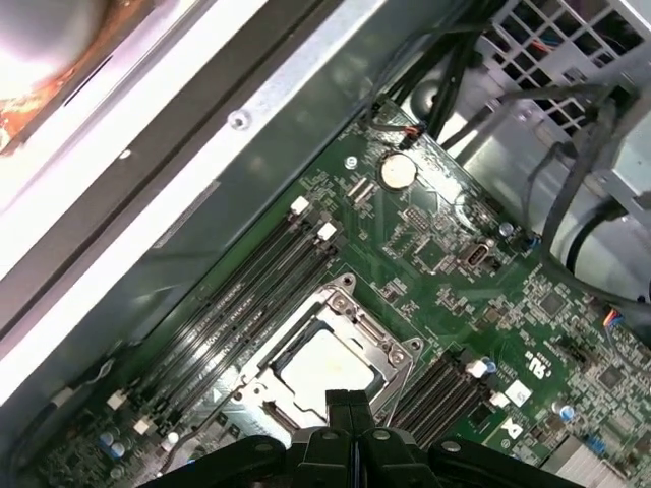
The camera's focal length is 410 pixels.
In this picture, how far from the camera is the spot at [180, 68] in inches? Digits only.
=> 10.3
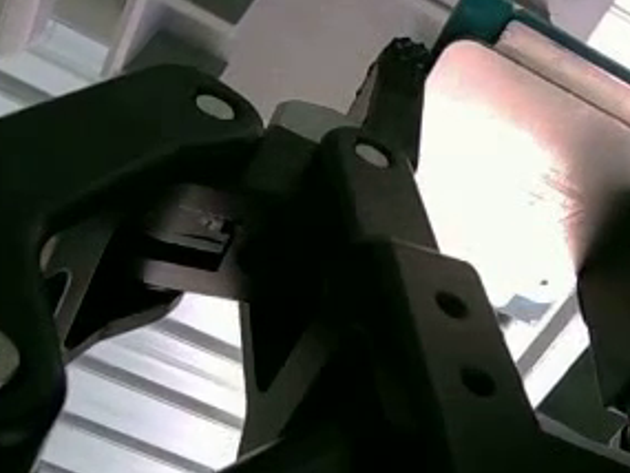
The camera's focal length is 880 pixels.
In this picture, how far from the camera is the spot at [372, 80] in inches? Digits only.
=> 5.3
